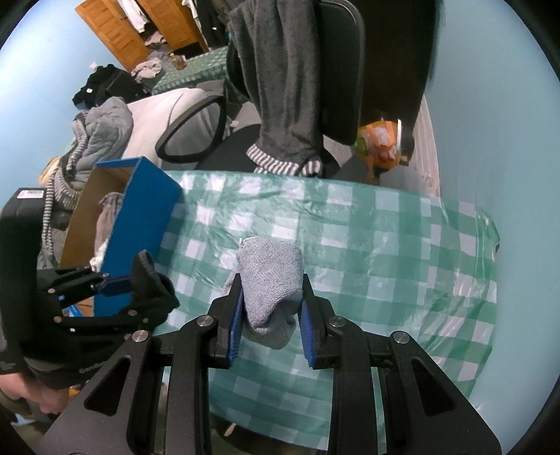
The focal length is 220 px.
Estimate the true distance between the spot at (446, 240) and the grey sock at (271, 280). Answer in a sentence.

As the crow flies, the spot at (446, 240) to the grey sock at (271, 280) is 271 millimeters.

Which one is closer up, the grey sock at (271, 280) or the spot at (182, 219)? Answer in a sentence.

The grey sock at (271, 280) and the spot at (182, 219) differ in depth, and the closer of them is the grey sock at (271, 280).

From the camera, how far is the spot at (134, 326)? Answer in a sentence.

The z-distance from the camera to the spot at (134, 326) is 117 millimeters.

how far between the spot at (372, 72) and the spot at (456, 217)
Answer in a sentence.

Measured point to point, the spot at (372, 72) and the spot at (456, 217) are 757 millimeters apart.

